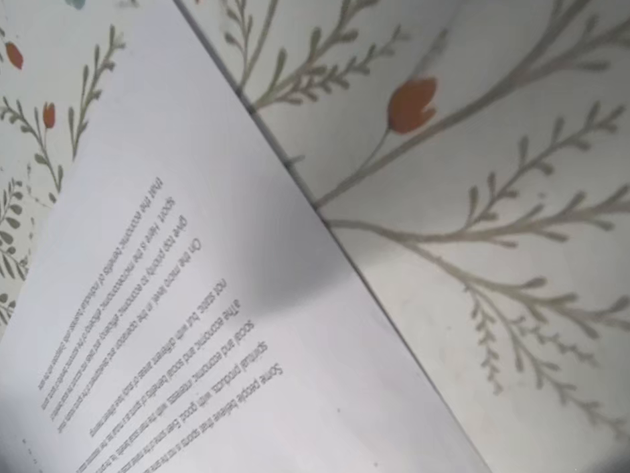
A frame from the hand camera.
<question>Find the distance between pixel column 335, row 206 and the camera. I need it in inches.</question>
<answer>4.0 inches</answer>
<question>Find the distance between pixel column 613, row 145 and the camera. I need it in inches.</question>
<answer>2.8 inches</answer>
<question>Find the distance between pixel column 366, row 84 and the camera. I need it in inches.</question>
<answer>3.7 inches</answer>
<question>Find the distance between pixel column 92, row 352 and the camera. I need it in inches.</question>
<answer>6.8 inches</answer>
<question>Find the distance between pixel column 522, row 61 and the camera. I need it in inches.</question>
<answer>3.0 inches</answer>
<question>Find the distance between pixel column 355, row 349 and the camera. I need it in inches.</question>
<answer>4.1 inches</answer>
